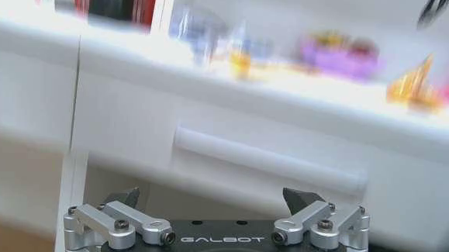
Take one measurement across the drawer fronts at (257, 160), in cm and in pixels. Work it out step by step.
Physical size ~ 44.3 cm
Endpoints: (76, 109), (442, 214)
Size in pixels = sqrt((442 - 76)**2 + (214 - 109)**2) = 381 px
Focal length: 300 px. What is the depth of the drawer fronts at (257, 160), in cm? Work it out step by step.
Distance from the camera = focal length * physical size / size in pixels = 300 * 44.3 / 381 = 34.9 cm
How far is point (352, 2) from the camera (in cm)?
70.7
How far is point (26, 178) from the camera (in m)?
1.039
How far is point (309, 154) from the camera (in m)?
0.343
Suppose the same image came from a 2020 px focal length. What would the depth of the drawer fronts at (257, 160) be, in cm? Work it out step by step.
Distance from the camera = focal length * physical size / size in pixels = 2020 * 44.3 / 381 = 234.9 cm
